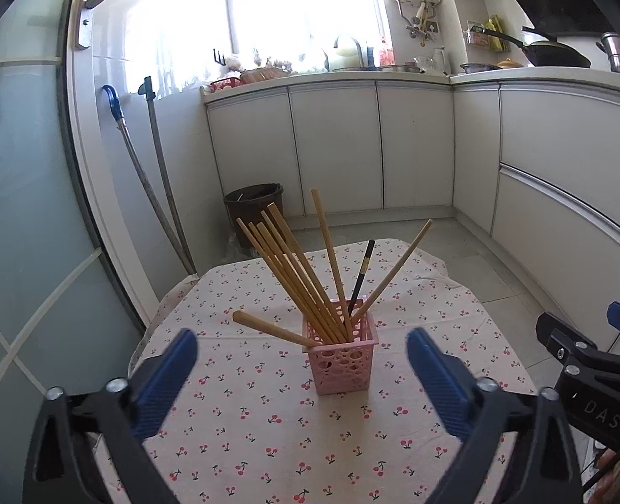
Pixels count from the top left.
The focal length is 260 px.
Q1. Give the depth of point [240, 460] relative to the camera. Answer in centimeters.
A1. Maybe 21 cm.

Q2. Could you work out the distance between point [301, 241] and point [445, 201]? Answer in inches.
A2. Best guess: 32 in.

